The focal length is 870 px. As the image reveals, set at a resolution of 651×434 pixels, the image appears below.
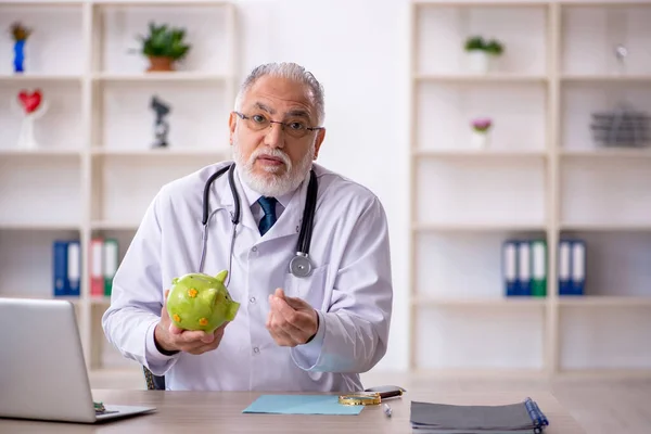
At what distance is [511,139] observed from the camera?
5180mm

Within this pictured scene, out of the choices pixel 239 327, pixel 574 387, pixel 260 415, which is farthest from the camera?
pixel 574 387

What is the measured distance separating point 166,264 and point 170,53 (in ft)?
9.84

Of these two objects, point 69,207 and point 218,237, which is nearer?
point 218,237

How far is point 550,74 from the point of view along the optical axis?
4.96 metres

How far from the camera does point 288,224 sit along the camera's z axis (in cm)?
221

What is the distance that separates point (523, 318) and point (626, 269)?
0.68 meters

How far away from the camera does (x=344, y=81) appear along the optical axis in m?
5.16

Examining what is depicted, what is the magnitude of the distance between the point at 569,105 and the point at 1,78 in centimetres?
330

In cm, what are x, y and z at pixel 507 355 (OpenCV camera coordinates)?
(108, 82, 519)

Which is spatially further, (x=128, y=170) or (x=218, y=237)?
(x=128, y=170)

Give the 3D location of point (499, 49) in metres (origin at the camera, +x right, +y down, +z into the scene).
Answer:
(1.00, -0.96, 5.01)

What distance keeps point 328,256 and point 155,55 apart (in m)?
3.10

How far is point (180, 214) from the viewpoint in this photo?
7.39ft

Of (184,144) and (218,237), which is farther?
(184,144)

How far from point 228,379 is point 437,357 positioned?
322 cm

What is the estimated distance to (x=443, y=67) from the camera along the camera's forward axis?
517cm

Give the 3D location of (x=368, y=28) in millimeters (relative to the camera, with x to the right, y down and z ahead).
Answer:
(254, -1116, 5160)

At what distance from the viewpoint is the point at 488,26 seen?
5156mm

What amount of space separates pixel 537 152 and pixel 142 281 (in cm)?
322

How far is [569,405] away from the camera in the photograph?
14.2ft

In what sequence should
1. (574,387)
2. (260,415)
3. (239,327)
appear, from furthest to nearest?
(574,387) → (239,327) → (260,415)

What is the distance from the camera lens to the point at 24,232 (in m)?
5.26
